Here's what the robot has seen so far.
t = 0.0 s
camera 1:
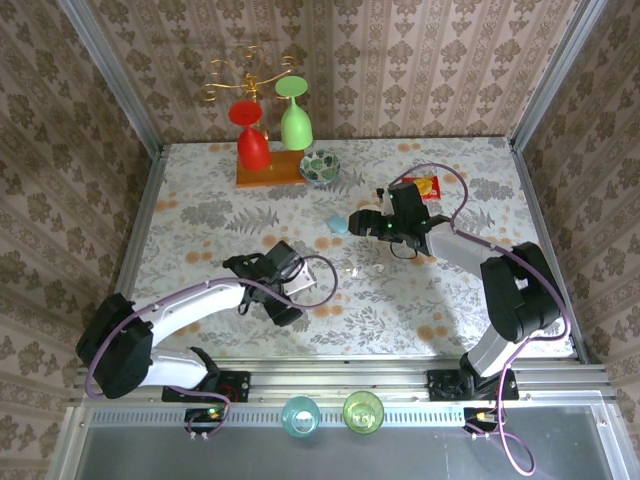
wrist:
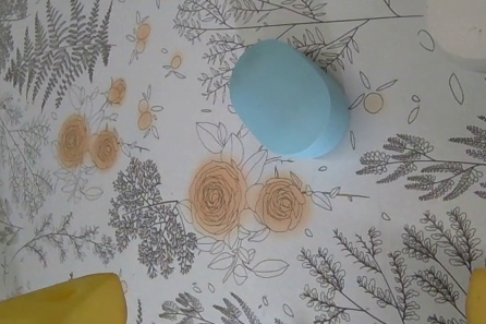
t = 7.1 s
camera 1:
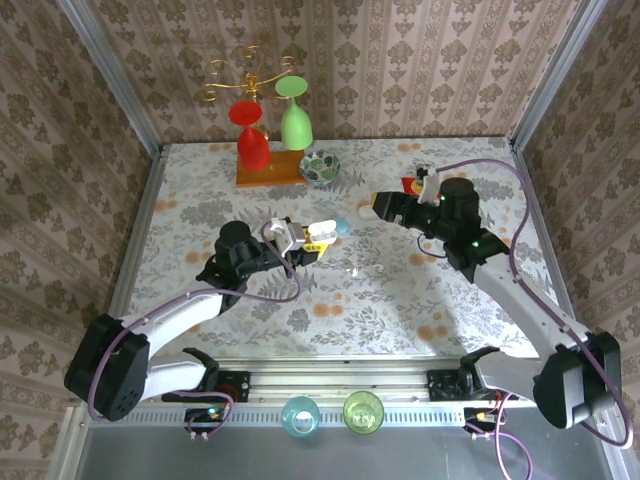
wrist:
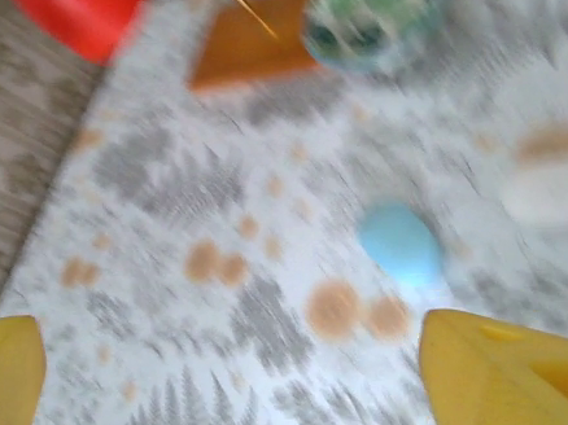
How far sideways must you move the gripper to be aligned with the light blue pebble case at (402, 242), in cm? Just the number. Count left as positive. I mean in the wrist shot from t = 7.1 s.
-11.2
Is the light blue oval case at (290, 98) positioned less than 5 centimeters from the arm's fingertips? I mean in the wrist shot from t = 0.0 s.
No
